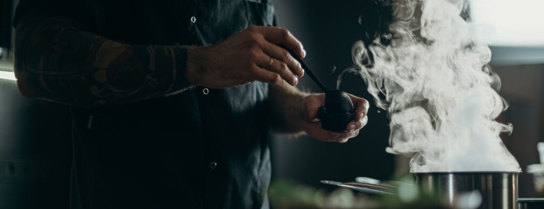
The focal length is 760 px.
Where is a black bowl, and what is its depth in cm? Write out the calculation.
Pixel: (335, 119)
Endpoints: (319, 118), (354, 119)
Size in pixels = sqrt((354 - 319)^2 + (119 - 118)^2) = 35 px
Real size ≈ 4.9 cm
Depth = focal length * real size / size in pixels = 760 * 4.9 / 35 = 106.4 cm
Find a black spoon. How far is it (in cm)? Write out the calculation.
Pixel: (333, 103)
Endpoints: (281, 44), (346, 125)
Size in pixels = sqrt((346 - 281)^2 + (125 - 44)^2) = 104 px
Real size ≈ 14.7 cm
Depth = focal length * real size / size in pixels = 760 * 14.7 / 104 = 107.4 cm
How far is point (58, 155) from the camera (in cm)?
143.4
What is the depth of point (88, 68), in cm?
102.2
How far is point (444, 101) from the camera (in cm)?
133.4
